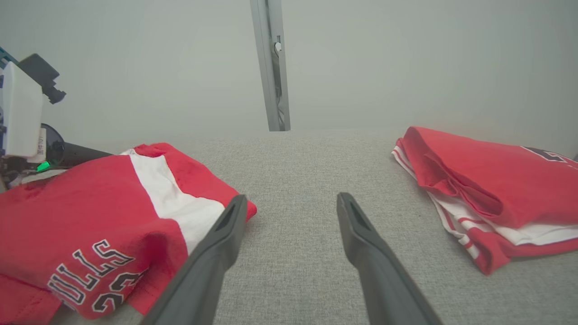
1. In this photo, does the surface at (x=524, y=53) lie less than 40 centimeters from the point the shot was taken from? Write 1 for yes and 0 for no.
0
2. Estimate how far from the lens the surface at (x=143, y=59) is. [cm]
61.2 centimeters
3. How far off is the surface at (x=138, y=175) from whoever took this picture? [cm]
21.2 centimeters
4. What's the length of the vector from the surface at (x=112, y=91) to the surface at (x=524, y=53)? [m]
1.136 meters
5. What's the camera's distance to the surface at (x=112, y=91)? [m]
0.669 meters
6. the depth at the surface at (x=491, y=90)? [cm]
57.6 centimeters
